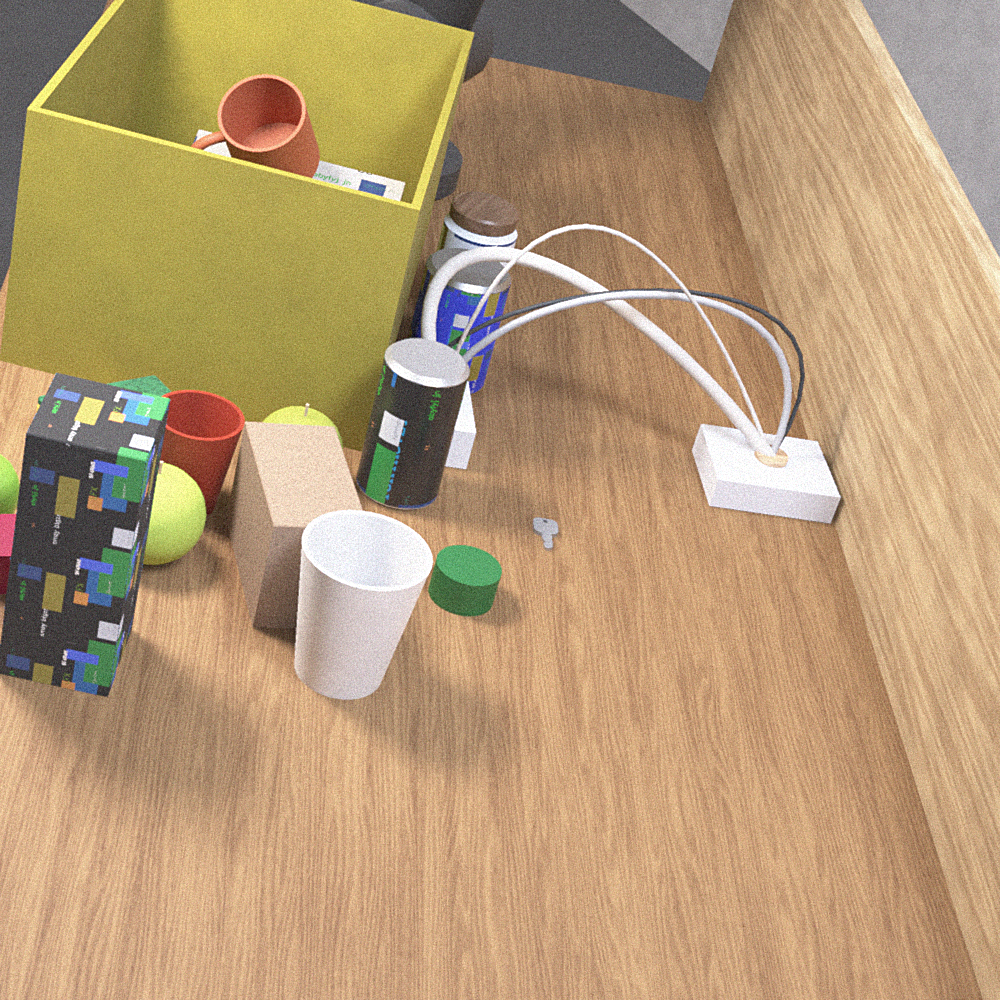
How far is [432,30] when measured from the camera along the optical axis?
1.80m

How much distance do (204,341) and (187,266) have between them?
0.214 ft

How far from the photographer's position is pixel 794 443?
1705 mm

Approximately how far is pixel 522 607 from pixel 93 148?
1.542 feet

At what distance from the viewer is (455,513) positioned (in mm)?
1548

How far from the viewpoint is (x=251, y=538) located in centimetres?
138.5

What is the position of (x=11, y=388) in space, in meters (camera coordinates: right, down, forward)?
(-0.385, -0.088, 1.547)

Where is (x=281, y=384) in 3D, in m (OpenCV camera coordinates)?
(-0.174, -0.092, 1.563)

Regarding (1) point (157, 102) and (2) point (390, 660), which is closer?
(2) point (390, 660)

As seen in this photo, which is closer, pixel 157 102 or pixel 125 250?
pixel 125 250

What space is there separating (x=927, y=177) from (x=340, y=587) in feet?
2.10

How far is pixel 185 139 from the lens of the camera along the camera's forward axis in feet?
6.18

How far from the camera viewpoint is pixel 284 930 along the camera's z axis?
3.763 feet

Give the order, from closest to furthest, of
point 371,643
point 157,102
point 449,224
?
point 371,643 < point 449,224 < point 157,102

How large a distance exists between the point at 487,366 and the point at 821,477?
0.30 meters

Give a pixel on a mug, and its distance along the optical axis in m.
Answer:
[266, 125], 1.799 m

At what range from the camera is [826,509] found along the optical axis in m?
1.66

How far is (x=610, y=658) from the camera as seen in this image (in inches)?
56.66

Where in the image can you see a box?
(281, 510)
